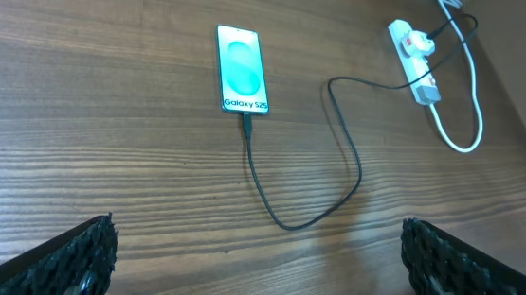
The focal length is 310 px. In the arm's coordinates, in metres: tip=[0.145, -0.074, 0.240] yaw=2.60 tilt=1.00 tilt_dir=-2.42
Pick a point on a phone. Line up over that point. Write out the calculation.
Phone: at (244, 97)
Spot straight below the gripper: (151, 266)
Error right in the image ~ 0.085 m
Error up in the image ~ 0.217 m
Image right, in the arm's axes = (cos(yaw), sin(yaw)) = (cos(2.60), sin(2.60)) = (-0.857, 0.516)
Image up, in the arm's axes = (-sin(yaw), cos(yaw)) = (-0.516, -0.857)
Move = error right * image right + error up * image up = 0.085 * (-0.857, 0.516) + 0.217 * (-0.516, -0.857) = (-0.185, -0.142) m
Goal = tip + move = (0.145, -0.074) + (-0.185, -0.142) = (-0.040, -0.216) m
Length of the move = sqrt((-0.185)**2 + (-0.142)**2) = 0.233 m
Already lined up (within 0.02 m)? 0.233 >= 0.02, so no
